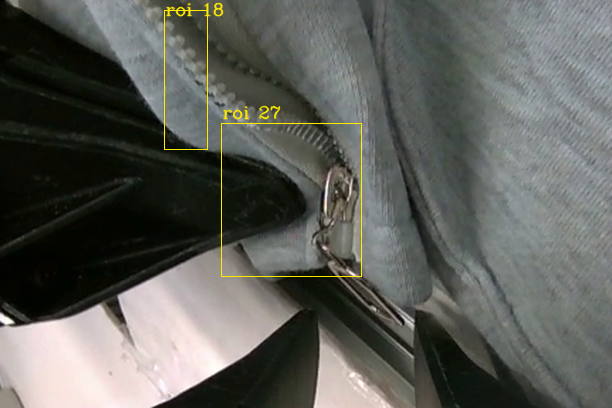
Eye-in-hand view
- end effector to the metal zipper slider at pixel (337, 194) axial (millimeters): 13
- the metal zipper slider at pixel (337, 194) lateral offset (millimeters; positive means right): -6
